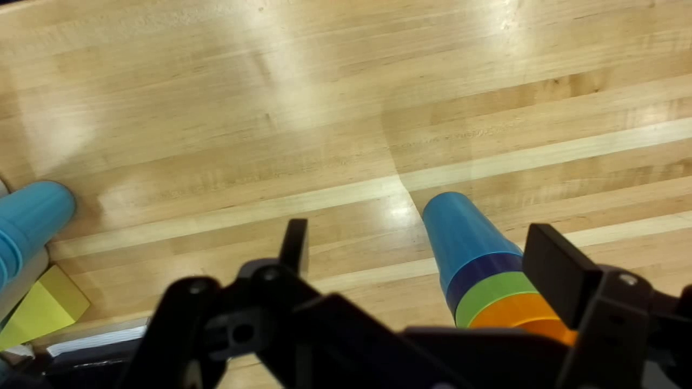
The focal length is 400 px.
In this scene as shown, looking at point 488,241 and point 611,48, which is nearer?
point 488,241

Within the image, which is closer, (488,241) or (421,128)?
(488,241)

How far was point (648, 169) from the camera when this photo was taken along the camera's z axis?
49.1 cm

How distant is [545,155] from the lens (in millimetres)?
478

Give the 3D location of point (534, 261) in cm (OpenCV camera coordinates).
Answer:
(7.3, 2.6, 15.3)

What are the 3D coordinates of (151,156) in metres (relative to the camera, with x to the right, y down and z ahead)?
(-0.226, -0.044, 0.460)

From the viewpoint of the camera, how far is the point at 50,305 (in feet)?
1.632

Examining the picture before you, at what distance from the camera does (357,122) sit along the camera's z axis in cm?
45.1

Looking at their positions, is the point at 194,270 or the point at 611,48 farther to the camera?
the point at 194,270

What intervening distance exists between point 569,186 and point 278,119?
36.8cm

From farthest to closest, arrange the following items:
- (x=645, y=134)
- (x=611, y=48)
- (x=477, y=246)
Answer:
1. (x=645, y=134)
2. (x=611, y=48)
3. (x=477, y=246)

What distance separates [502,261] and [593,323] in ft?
0.881

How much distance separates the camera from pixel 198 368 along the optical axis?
3.12 inches

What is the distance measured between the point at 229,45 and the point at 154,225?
0.245 meters

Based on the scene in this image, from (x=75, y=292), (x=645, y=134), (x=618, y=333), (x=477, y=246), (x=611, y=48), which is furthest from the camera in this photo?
(x=75, y=292)

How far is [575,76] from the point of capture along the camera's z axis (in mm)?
438

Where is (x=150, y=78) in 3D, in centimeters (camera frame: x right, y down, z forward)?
(-20.8, -12.4, 42.2)

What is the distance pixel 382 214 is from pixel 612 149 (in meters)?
0.287

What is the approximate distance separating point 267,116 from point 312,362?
0.380 metres

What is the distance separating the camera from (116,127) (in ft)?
1.456

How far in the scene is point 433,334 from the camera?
94 millimetres

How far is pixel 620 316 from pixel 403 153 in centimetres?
38.6

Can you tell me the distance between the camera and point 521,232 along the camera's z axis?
52.4 cm
